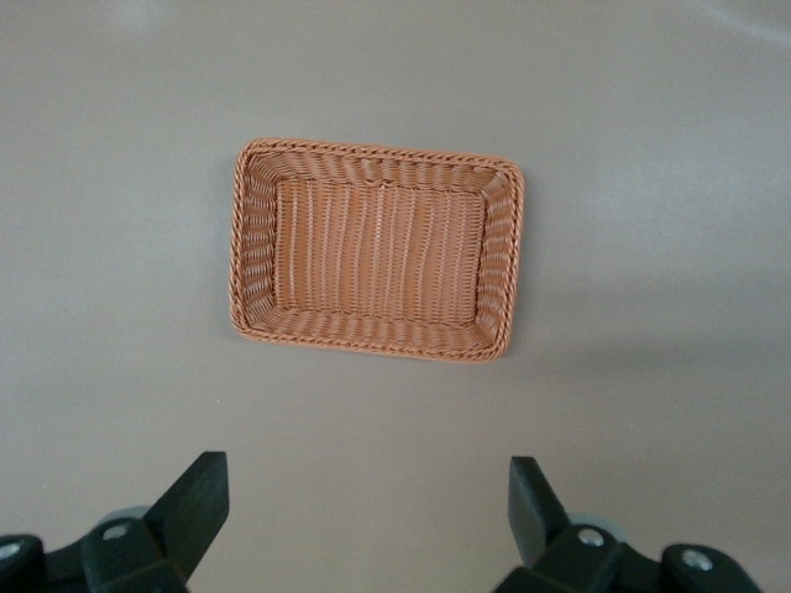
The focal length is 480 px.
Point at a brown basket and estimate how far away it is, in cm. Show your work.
Pixel: (380, 250)
Endpoints: (233, 237), (516, 262)
Size in pixels = sqrt((516 - 233)^2 + (262 - 237)^2) = 284 px
Physical size ≈ 33.9 cm
Distance = focal length * physical size / size in pixels = 480 * 33.9 / 284 = 57.3 cm
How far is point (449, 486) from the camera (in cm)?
66.2
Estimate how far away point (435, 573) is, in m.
0.68
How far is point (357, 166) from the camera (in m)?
0.58
